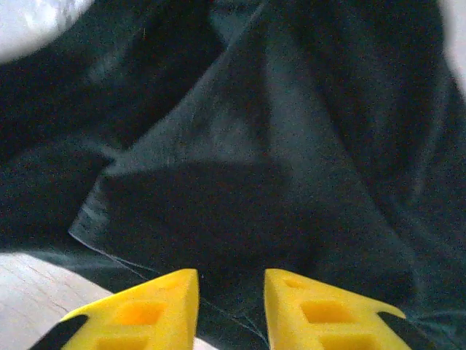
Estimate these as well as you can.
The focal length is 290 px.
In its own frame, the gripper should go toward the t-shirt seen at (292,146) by 32 millimetres right and 22 millimetres up.
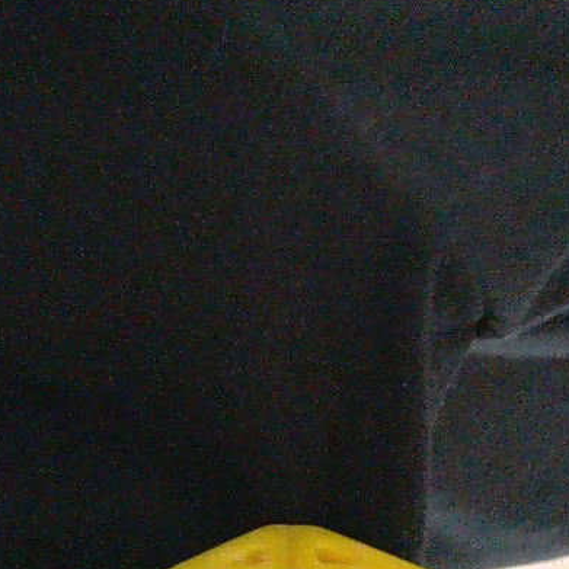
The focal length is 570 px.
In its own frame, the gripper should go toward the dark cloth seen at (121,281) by 30 millimetres left and 37 millimetres up.
